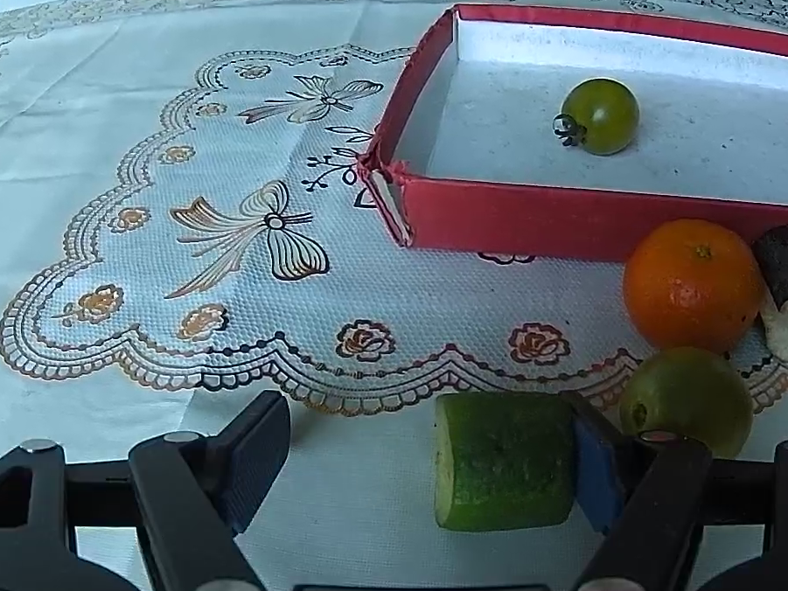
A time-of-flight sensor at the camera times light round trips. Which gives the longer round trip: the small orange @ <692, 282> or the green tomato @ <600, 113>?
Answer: the green tomato
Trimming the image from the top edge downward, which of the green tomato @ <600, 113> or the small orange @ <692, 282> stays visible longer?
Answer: the small orange
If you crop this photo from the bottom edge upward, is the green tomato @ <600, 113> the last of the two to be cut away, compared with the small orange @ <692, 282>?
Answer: yes
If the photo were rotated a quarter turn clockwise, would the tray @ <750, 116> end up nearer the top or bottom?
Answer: bottom
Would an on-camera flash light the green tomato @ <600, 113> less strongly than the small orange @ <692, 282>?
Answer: yes
